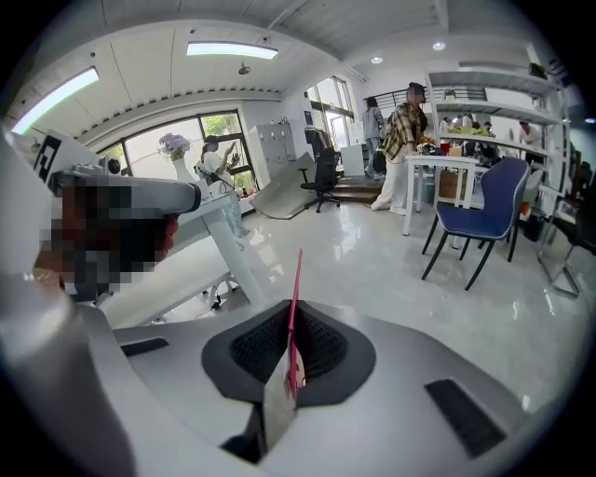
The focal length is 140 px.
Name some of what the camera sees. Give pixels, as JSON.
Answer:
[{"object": "wrapper", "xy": [296, 279]}]

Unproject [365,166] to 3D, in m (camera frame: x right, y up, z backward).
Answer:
(1.776, 1.714, -3.124)

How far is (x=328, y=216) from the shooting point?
2086 mm

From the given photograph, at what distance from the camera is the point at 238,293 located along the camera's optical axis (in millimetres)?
1116

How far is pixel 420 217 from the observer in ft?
4.635

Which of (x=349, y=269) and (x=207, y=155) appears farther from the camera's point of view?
(x=207, y=155)

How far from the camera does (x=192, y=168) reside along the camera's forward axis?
2.475m

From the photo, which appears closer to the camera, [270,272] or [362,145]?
[270,272]

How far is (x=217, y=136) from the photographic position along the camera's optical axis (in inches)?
102.69

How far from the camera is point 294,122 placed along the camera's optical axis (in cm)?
313.3

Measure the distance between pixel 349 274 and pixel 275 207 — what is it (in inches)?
80.94

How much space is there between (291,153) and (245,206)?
1.680 meters

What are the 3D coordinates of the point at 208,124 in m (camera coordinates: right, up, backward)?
(-1.940, 2.475, -2.388)

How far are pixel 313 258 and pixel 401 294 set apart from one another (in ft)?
2.582

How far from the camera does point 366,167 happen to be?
3.086 metres

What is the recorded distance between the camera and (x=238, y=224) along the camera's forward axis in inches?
84.36

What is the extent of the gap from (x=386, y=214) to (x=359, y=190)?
948 millimetres

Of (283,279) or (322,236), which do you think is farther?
(322,236)
